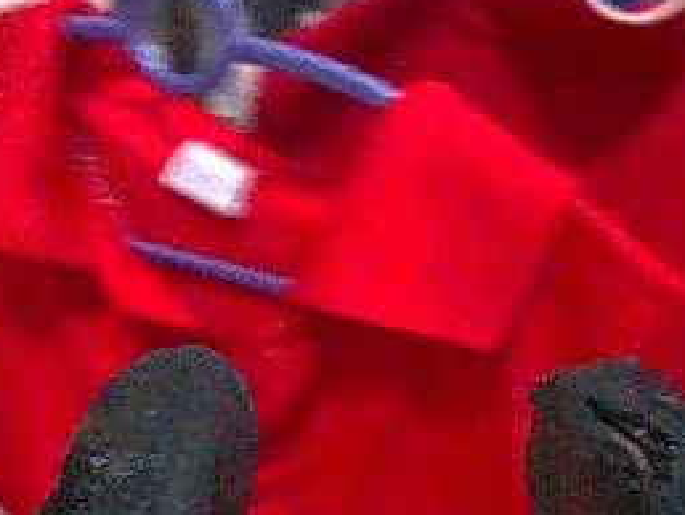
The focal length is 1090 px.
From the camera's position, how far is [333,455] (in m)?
0.344

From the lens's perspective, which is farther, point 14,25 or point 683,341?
point 14,25

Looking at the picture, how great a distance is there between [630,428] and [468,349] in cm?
22.4

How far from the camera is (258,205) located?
329 mm

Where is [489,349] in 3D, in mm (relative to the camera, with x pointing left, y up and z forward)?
(-40, -26, 299)

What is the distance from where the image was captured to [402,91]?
0.964 ft

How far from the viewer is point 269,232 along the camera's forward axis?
32.8 centimetres

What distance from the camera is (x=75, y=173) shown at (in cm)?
34.0

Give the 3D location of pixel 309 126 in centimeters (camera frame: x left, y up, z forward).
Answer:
(1.0, 3.9, 32.8)

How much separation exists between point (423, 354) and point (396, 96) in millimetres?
74

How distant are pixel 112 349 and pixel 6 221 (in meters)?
0.054

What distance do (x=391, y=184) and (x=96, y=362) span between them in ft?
0.415

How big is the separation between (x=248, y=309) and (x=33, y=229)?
0.071 metres

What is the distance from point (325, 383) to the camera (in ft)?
1.089

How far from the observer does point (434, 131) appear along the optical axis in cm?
28.8

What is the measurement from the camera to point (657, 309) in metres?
0.277

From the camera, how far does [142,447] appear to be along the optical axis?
0.078m

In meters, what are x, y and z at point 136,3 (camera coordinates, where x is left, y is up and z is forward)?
(0.061, 0.075, 0.326)

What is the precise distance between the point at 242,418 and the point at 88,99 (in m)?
0.264
